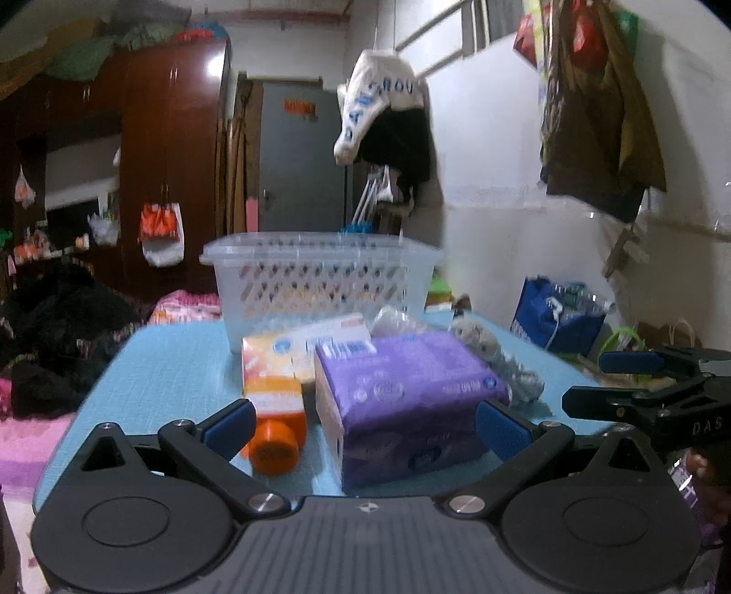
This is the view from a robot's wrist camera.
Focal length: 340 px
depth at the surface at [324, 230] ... 2830 millimeters.
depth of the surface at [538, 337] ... 768 millimeters.
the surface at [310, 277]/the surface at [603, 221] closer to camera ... The surface at [310, 277].
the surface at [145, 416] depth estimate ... 254 millimeters.
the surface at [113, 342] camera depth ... 965 millimeters.
